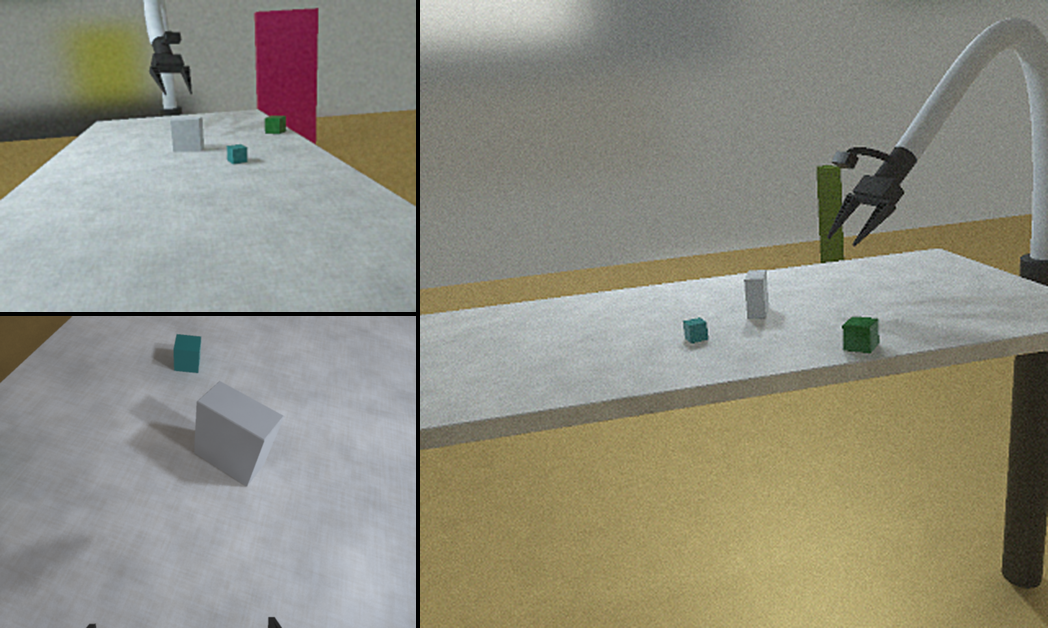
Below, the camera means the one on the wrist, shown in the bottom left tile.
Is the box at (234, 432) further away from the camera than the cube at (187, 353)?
nope
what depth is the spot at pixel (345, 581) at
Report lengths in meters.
0.241 m
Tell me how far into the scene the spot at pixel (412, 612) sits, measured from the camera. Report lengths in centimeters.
23.2 cm
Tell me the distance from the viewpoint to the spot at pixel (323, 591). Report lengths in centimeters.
23.5 cm
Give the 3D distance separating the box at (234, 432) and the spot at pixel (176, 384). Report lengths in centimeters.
15.2 cm
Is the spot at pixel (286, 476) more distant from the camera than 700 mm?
nope
